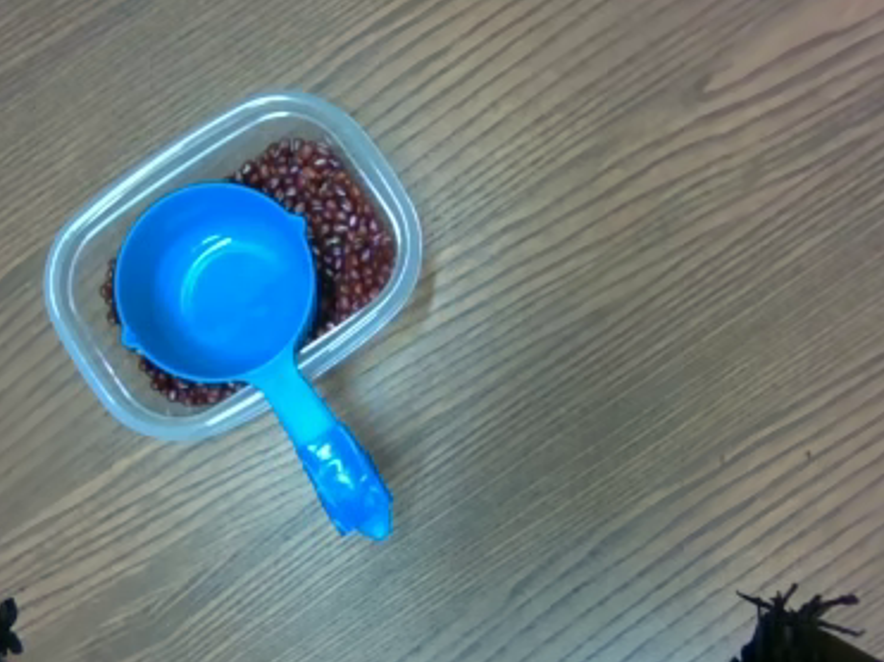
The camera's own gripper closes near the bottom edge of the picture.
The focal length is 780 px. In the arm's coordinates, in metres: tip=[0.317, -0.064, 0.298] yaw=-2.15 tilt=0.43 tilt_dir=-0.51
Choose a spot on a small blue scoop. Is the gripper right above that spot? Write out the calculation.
Small blue scoop: pixel (218, 265)
Where the gripper would land: (394, 435)
Error right in the image ≈ -0.086 m
Error up in the image ≈ 0.084 m
Image right, in the arm's axes = (cos(yaw), sin(yaw)) = (cos(-2.15), sin(-2.15)) = (-0.547, -0.837)
Image up, in the arm's axes = (-sin(yaw), cos(yaw)) = (0.837, -0.547)
Move = error right × image right + error up × image up = -0.086 × (-0.547, -0.837) + 0.084 × (0.837, -0.547) = (0.117, 0.026) m
New position = tip + move = (0.317, -0.064) + (0.117, 0.026) = (0.434, -0.038) m
Distance to move = √(0.117² + 0.026²) = 0.120 m
Lined up (within 0.02 m)? 0.120 ≥ 0.02, so no
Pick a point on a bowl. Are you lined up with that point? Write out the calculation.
Bowl: pixel (270, 117)
Where the gripper would land: (394, 435)
Error right in the image ≈ -0.056 m
Error up in the image ≈ 0.146 m
Image right, in the arm's axes = (cos(yaw), sin(yaw)) = (cos(-2.15), sin(-2.15)) = (-0.547, -0.837)
Image up, in the arm's axes = (-sin(yaw), cos(yaw)) = (0.837, -0.547)
Move = error right × image right + error up × image up = -0.056 × (-0.547, -0.837) + 0.146 × (0.837, -0.547) = (0.153, -0.033) m
New position = tip + move = (0.317, -0.064) + (0.153, -0.033) = (0.470, -0.097) m
Distance to move = √(0.153² + (-0.033)²) = 0.157 m
Lined up (within 0.02 m)? 0.157 ≥ 0.02, so no
